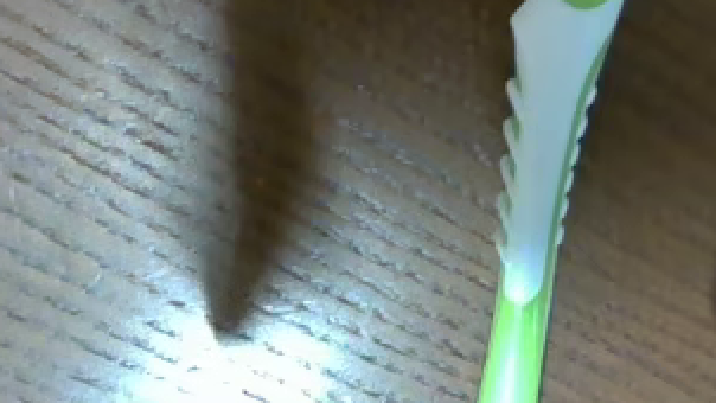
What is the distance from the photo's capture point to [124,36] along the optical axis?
0.097 meters

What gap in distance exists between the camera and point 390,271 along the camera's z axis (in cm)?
10.7

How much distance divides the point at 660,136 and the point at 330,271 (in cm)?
4.8

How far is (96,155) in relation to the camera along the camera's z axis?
0.337ft

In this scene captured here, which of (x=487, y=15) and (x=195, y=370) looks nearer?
(x=487, y=15)

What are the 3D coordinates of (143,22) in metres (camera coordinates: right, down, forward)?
(-0.026, -0.022, 0.096)

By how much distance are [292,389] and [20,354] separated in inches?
1.54

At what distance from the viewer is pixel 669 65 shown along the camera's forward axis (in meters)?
0.093

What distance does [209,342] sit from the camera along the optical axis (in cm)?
11.3

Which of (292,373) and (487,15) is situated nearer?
(487,15)

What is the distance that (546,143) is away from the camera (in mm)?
91

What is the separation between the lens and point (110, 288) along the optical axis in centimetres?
11.0

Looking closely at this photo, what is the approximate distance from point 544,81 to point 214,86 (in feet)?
0.134

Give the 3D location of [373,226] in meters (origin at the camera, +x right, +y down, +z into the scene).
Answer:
(0.002, 0.003, 0.104)

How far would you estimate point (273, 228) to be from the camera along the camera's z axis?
10.5 centimetres

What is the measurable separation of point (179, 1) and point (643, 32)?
5.7 cm

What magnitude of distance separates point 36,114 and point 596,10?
0.231ft

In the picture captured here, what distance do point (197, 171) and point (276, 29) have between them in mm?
22

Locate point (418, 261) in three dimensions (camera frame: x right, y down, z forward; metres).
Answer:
(0.009, 0.008, 0.106)

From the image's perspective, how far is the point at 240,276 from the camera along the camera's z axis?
10.9 cm
